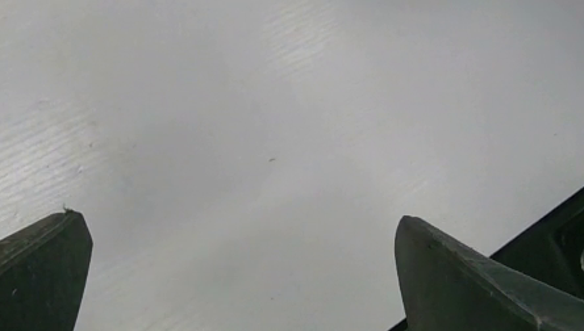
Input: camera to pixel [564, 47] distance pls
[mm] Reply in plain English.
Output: The depth of pixel [564, 47] is 500 millimetres.
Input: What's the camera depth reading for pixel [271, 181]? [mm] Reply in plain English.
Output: The camera sees pixel [271, 181] at a depth of 388 millimetres.
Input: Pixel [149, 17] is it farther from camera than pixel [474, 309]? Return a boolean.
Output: true
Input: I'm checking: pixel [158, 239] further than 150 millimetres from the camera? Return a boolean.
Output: true
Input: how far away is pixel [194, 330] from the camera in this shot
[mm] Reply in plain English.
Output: From the lens, pixel [194, 330] is about 357 millimetres away.
